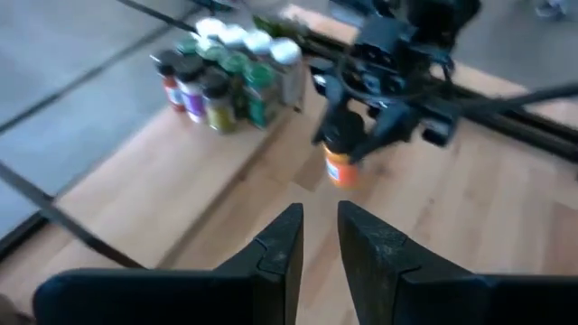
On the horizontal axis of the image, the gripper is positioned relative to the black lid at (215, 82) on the right.
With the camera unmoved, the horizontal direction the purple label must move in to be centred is right.
